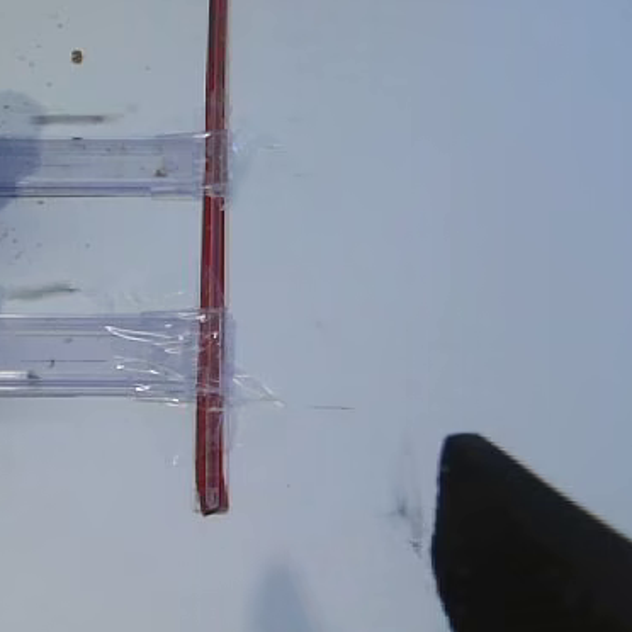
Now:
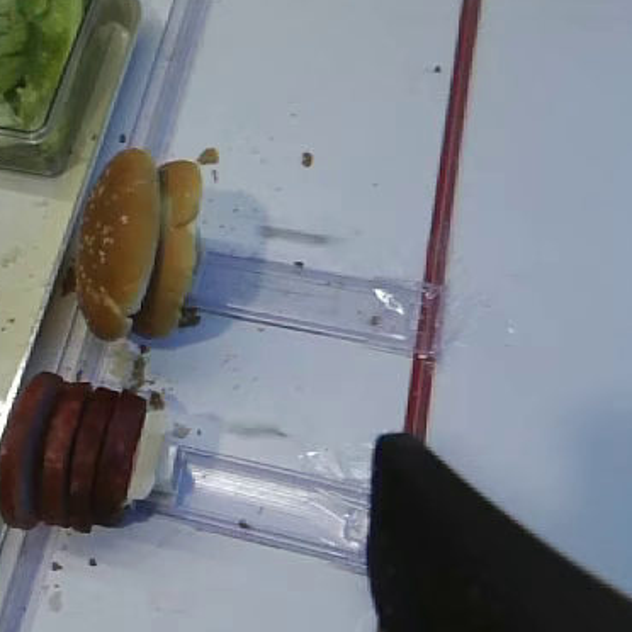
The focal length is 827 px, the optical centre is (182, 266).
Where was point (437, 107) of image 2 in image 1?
[199, 4]
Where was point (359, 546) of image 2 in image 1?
[167, 375]
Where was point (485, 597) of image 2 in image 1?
on the gripper
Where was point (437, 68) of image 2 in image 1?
out of view
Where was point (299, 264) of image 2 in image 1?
[77, 138]
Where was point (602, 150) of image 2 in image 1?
[356, 16]
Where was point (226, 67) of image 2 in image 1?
out of view
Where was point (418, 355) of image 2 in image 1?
[207, 193]
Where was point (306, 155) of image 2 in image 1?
[76, 53]
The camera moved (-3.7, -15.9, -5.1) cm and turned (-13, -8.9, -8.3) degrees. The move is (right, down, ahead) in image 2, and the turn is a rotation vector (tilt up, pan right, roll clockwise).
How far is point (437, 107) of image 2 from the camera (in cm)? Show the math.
In image 1: (199, 4)
Lens distortion: small
With the camera's turn undone = (199, 4) rotated by (13, 8.9, 8.3) degrees = (396, -214)
Disparity in y = -214 - 107 = -321 px
Pixels from centre = -214 - 266 = -480 px
Depth = (focal length · move down - pixels from centre · move ahead) / disparity = (827 · (-15.9) - (-480) · (-5.1)) / (-321) = (-13149.3 - 2448) / (-321) = -15597.3 / (-321) = 48.6 cm
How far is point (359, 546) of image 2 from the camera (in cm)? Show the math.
In image 1: (167, 375)
Lens distortion: small
With the camera's turn undone = (167, 375) rotated by (13, 8.9, 8.3) degrees = (294, 193)
Disparity in y = 193 - 546 = -353 px
Pixels from centre = 193 - 266 = -73 px
Depth = (focal length · move down - pixels from centre · move ahead) / disparity = (827 · (-15.9) - (-73) · (-5.1)) / (-353) = (-13149.3 - 372.3) / (-353) = -13521.6 / (-353) = 38.3 cm
